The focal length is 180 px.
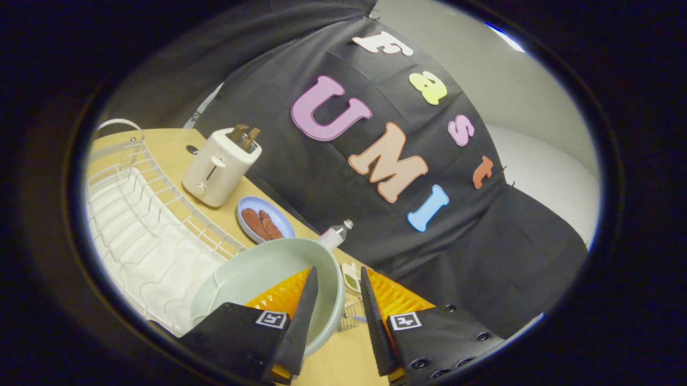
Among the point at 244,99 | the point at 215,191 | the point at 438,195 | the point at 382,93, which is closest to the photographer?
the point at 215,191

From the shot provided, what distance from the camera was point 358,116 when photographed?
2.329ft

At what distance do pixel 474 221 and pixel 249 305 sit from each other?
1.379m

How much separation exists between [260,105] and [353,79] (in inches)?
17.88

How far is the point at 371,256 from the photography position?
95.3cm

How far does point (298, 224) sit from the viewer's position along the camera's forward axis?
2.344 feet

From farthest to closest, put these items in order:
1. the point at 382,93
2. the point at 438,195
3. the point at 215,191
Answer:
the point at 438,195
the point at 382,93
the point at 215,191

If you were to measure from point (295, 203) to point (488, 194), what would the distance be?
133.5cm

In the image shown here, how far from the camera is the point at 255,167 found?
71.2 cm

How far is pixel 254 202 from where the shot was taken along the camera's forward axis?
0.530 metres

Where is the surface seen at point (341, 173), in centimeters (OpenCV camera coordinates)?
(-2.1, -13.7, 78.4)

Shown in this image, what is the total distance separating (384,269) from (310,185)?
736 mm

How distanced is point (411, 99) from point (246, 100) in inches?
32.11

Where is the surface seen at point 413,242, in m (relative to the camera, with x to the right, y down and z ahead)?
(0.400, 0.288, 0.967)

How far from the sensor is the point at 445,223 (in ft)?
3.203

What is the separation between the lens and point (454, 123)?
0.802 meters

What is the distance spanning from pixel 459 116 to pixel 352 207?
92.1 cm

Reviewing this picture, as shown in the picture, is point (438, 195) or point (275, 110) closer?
point (275, 110)

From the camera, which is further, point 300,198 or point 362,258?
point 362,258

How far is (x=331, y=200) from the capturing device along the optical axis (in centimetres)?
81.8

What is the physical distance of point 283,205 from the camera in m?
0.792

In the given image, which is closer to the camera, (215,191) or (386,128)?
(215,191)

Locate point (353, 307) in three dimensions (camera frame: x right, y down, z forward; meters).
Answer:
(0.023, 0.405, 0.471)
